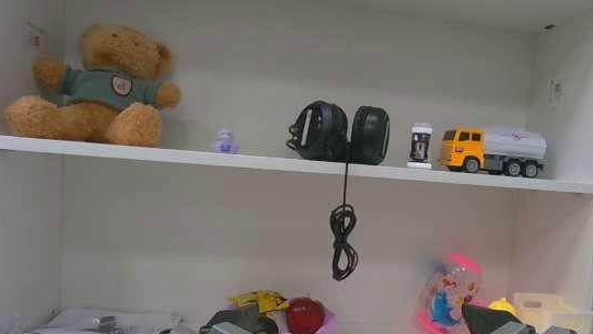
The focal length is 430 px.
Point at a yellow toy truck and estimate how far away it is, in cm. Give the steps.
Pixel: (500, 150)
Edge pixels: (442, 146), (543, 154)
Size in pixels = sqrt((543 - 442)**2 + (154 - 146)**2) = 101 px
Physical size ~ 20.1 cm
Depth = focal length * physical size / size in pixels = 430 * 20.1 / 101 = 85.6 cm
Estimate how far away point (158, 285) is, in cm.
86.4
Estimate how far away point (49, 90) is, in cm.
71.4
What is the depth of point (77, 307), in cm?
84.3
